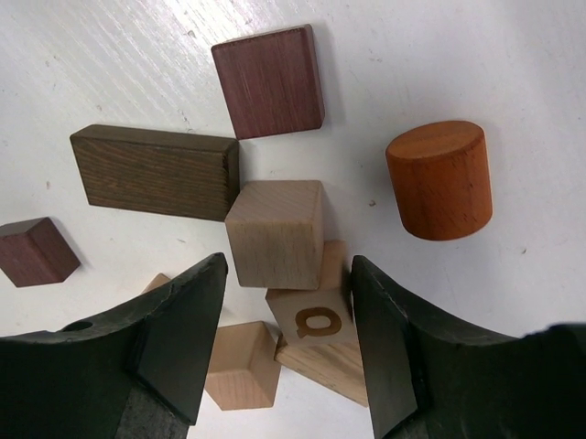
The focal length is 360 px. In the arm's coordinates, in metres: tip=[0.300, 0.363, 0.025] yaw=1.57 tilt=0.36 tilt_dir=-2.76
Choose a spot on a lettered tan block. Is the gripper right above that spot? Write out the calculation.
Lettered tan block: pixel (312, 317)
Going straight down, the gripper lands at: (287, 262)
Error right in the picture ≈ 0.013 m
Error up in the picture ≈ -0.013 m
Picture right, in the arm's axes = (cos(yaw), sin(yaw)) = (cos(1.57), sin(1.57)) = (0.001, 1.000)
Picture up, in the arm's axes = (-sin(yaw), cos(yaw)) = (-1.000, 0.001)
Move = error right × picture right + error up × picture up = 0.013 × (0.001, 1.000) + (-0.013) × (-1.000, 0.001) = (0.013, 0.013) m
Target = tip + move = (0.300, 0.363) + (0.013, 0.013) = (0.313, 0.376) m
Length of the move = √(0.013² + 0.013²) = 0.018 m
Lined up (within 0.02 m)? 0.018 < 0.02, so yes
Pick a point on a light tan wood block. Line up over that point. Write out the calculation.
Light tan wood block: pixel (273, 219)
Going straight down, the gripper lands at: (287, 262)
Error right in the picture ≈ 0.000 m
Error up in the picture ≈ 0.031 m
Picture right, in the arm's axes = (cos(yaw), sin(yaw)) = (cos(1.57), sin(1.57)) = (0.001, 1.000)
Picture up, in the arm's axes = (-sin(yaw), cos(yaw)) = (-1.000, 0.001)
Move = error right × picture right + error up × picture up = 0.000 × (0.001, 1.000) + 0.031 × (-1.000, 0.001) = (-0.031, 0.000) m
Target = tip + move = (0.300, 0.363) + (-0.031, 0.000) = (0.269, 0.363) m
Length of the move = √((-0.031)² + 0.000²) = 0.031 m
Lined up before moving (within 0.02 m)? 0.031 ≥ 0.02, so no
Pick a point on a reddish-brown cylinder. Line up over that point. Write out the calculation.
Reddish-brown cylinder: pixel (438, 162)
Going straight down, the gripper lands at: (287, 262)
Error right in the picture ≈ 0.048 m
Error up in the picture ≈ 0.053 m
Picture right, in the arm's axes = (cos(yaw), sin(yaw)) = (cos(1.57), sin(1.57)) = (0.001, 1.000)
Picture up, in the arm's axes = (-sin(yaw), cos(yaw)) = (-1.000, 0.001)
Move = error right × picture right + error up × picture up = 0.048 × (0.001, 1.000) + 0.053 × (-1.000, 0.001) = (-0.053, 0.048) m
Target = tip + move = (0.300, 0.363) + (-0.053, 0.048) = (0.247, 0.411) m
Length of the move = √((-0.053)² + 0.048²) = 0.072 m
Lined up before moving (within 0.02 m)? 0.072 ≥ 0.02, so no
